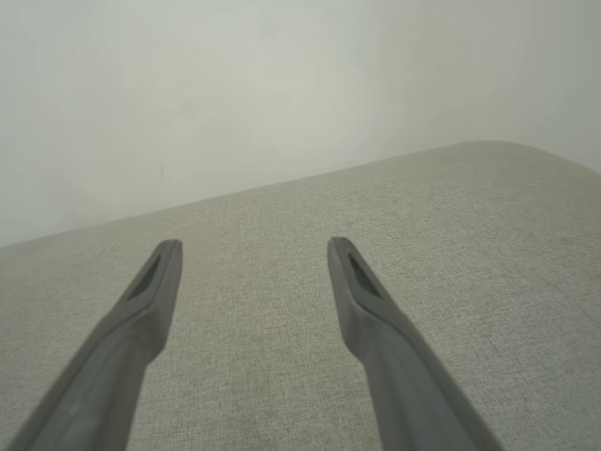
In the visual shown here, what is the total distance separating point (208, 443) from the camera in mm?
177

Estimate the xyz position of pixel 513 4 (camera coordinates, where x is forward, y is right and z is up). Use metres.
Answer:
(0.547, 0.303, 0.314)

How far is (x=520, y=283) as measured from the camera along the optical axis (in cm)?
24.0

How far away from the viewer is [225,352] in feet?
0.723

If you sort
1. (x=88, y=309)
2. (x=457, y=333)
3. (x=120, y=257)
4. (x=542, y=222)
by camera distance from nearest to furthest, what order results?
(x=457, y=333) → (x=88, y=309) → (x=542, y=222) → (x=120, y=257)

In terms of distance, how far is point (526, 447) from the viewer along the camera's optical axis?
0.161 metres

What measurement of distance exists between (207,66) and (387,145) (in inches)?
11.97

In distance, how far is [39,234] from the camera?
590 millimetres

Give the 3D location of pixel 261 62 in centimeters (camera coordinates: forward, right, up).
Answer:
(53.3, -5.7, 23.5)

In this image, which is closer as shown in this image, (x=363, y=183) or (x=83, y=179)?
(x=363, y=183)

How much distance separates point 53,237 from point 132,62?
26.9 centimetres

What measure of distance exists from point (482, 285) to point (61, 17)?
1.932ft

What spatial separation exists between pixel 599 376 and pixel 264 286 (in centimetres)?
19.4

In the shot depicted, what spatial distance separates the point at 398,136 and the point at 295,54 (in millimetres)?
208

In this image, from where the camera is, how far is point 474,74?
1.913ft

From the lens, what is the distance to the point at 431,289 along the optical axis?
0.245m

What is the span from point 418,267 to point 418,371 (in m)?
0.206

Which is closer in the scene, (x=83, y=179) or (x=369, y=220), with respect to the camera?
(x=369, y=220)

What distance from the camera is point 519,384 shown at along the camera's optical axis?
185 mm

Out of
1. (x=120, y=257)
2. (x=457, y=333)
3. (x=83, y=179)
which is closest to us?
(x=457, y=333)

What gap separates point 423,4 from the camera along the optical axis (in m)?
0.531

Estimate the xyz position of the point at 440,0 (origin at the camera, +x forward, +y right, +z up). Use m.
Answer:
(0.532, 0.195, 0.314)

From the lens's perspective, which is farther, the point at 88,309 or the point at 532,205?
the point at 532,205
